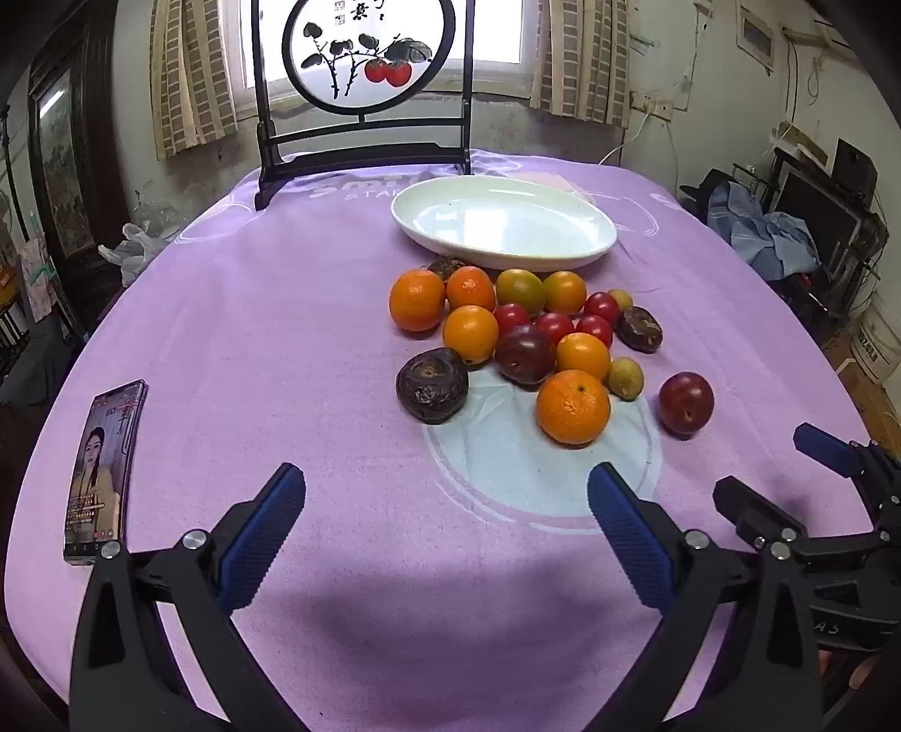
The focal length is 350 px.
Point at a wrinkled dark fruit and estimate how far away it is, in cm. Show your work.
Location: (433, 382)
Endpoints: (405, 408), (462, 361)
Span in pixels = sqrt((462 - 405)**2 + (408 - 361)**2) = 74 px
Actual span ~ 4.4 cm
Depth = focal length * actual span / span in pixels = 350 * 4.4 / 74 = 20.8 cm
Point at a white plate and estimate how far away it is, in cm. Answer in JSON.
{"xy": [480, 219], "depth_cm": 39.1}
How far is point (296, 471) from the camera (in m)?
0.104
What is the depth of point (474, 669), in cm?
11.1
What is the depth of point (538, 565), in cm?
14.5
